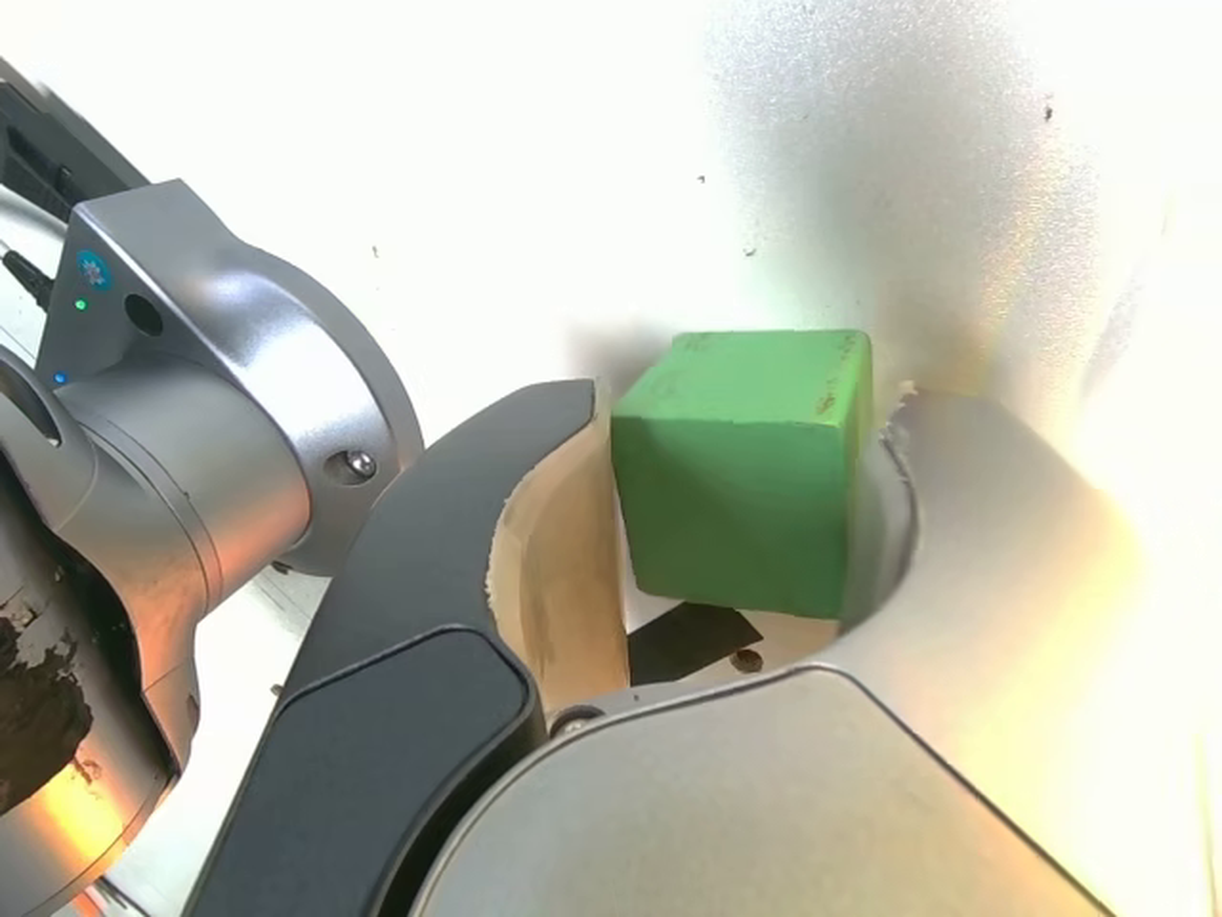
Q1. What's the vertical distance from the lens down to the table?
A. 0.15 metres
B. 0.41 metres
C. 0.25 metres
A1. A.

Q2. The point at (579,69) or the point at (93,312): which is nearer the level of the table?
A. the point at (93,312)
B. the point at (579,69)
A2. B.

